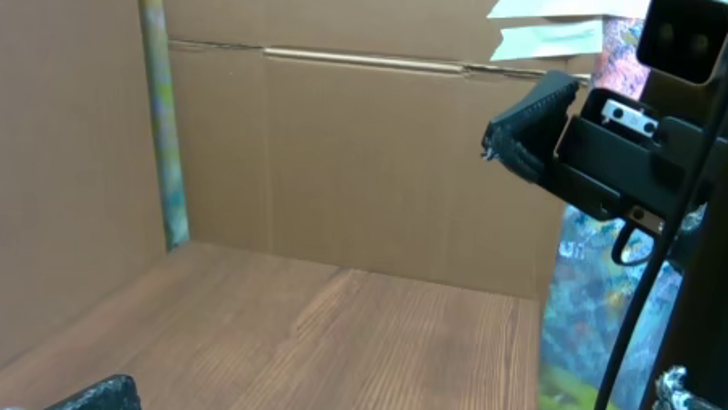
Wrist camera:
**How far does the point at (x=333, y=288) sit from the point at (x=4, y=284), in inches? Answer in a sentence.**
The distance separating the point at (x=4, y=284) and the point at (x=333, y=288) is roughly 21.3 inches.

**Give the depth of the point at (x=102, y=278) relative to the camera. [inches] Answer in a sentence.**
Relative to the camera, the point at (x=102, y=278) sits at a depth of 39.9 inches.

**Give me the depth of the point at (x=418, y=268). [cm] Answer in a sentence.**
The estimated depth of the point at (x=418, y=268) from the camera is 109.4 centimetres.

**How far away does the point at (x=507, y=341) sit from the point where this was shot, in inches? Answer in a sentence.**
Relative to the camera, the point at (x=507, y=341) sits at a depth of 36.1 inches.

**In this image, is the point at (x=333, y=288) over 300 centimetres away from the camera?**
no

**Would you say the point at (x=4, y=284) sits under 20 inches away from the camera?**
no

